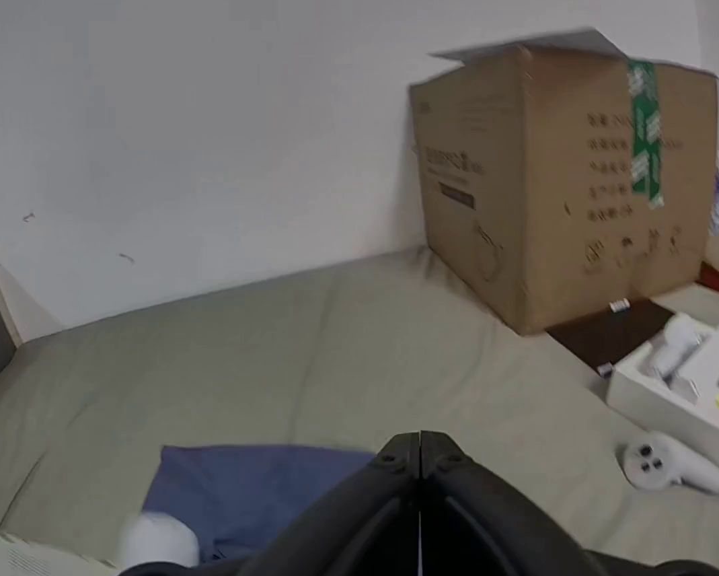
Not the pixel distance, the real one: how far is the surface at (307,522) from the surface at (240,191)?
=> 1073mm.
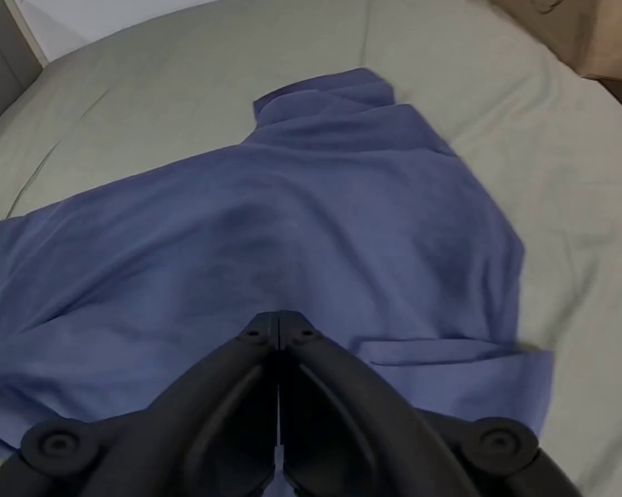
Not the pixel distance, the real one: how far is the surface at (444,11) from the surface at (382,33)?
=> 194mm.
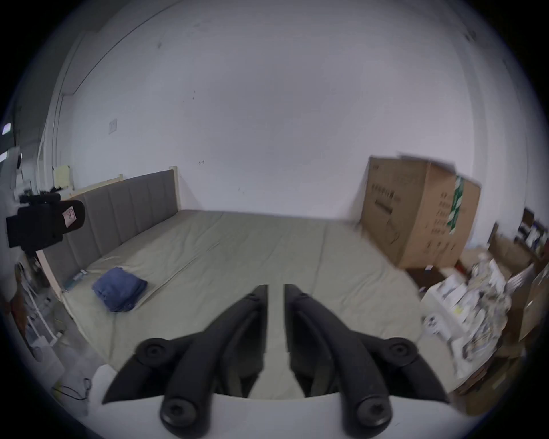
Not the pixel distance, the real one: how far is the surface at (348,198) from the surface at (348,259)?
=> 580mm.
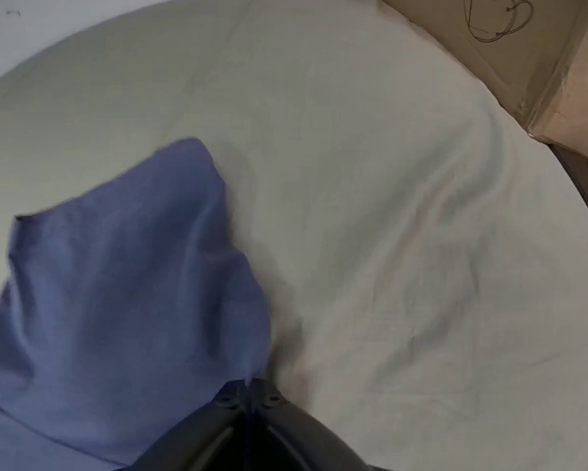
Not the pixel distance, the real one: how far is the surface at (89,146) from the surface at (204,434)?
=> 239mm.
